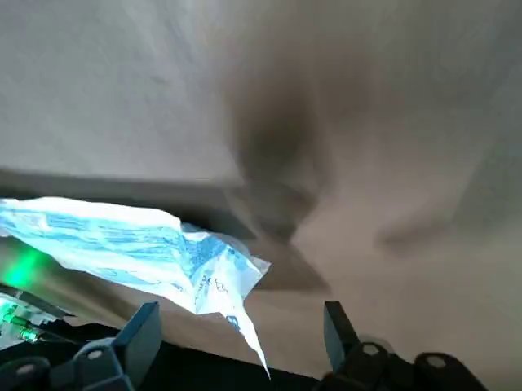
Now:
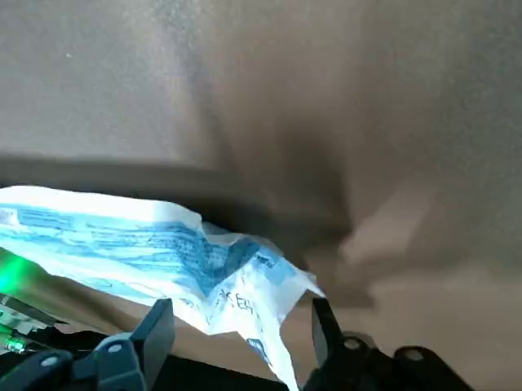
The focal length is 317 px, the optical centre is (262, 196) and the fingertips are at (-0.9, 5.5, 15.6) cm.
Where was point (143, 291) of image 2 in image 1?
[141, 277]
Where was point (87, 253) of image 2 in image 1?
[99, 248]
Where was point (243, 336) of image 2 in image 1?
[223, 314]
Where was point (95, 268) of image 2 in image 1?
[105, 260]
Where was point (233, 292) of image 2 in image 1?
[213, 277]
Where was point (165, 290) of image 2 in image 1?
[158, 276]
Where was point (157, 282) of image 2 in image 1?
[152, 269]
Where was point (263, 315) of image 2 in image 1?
[234, 295]
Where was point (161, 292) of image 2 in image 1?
[156, 278]
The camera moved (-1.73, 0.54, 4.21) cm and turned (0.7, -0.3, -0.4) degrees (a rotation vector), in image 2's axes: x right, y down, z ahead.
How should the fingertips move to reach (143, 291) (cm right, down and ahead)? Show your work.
Match in image 1: (141, 277)
Lens distortion: small
Corrected for the turn = (141, 277) rotated by (-0.7, 0.3, 0.4) degrees = (142, 280)
Disparity in y = 280 - 291 = -11 px
Pixels from centre = 280 - 196 = 84 px
Depth = (focal length × move down - pixels from centre × move ahead) / disparity = (317 × 0.54 - 84 × 4.21) / (-11) = (171.18 - 353.64) / (-11) = -182.46 / (-11) = 16.6 cm
Right of the camera = (x - centre x) × depth / focal length = (143 - 262) × 16.6 / 317 = -6.2 cm
Down from the camera = (y - centre y) × depth / focal length = (291 - 196) × 16.6 / 317 = 5.0 cm
Offset = (right, down, depth) - fingertips = (-6.2, 5.0, 16.6) - (-0.9, 5.5, 15.6) = (-5.3, -0.5, 1.0) cm
Between the fingers? no
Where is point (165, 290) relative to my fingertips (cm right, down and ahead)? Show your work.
Match in image 1: (158, 276)
Lens distortion: small
Corrected for the turn = (158, 276) rotated by (-0.7, 0.3, 0.4) degrees = (159, 279)
Disparity in y = 279 - 290 = -11 px
Pixels from centre = 279 - 196 = 83 px
Depth = (focal length × move down - pixels from centre × move ahead) / disparity = (317 × 0.54 - 83 × 4.21) / (-11) = (171.18 - 349.43) / (-11) = -178.25 / (-11) = 16.2 cm
Right of the camera = (x - centre x) × depth / focal length = (165 - 262) × 16.2 / 317 = -5.0 cm
Down from the camera = (y - centre y) × depth / focal length = (290 - 196) × 16.2 / 317 = 4.8 cm
Offset = (right, down, depth) - fingertips = (-5.0, 4.8, 16.2) - (-0.9, 5.5, 15.6) = (-4.1, -0.7, 0.6) cm
Between the fingers? maybe
